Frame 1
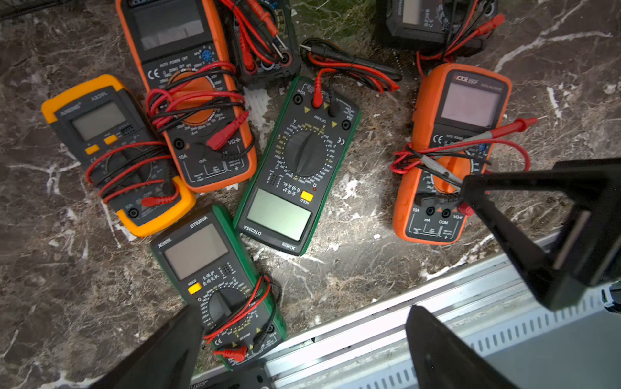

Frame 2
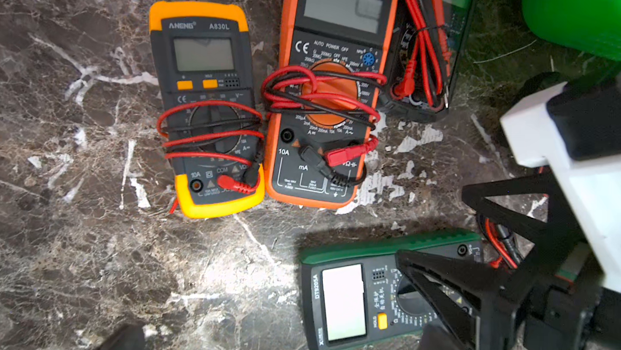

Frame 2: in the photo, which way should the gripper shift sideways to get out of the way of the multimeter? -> right
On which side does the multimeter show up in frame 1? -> left
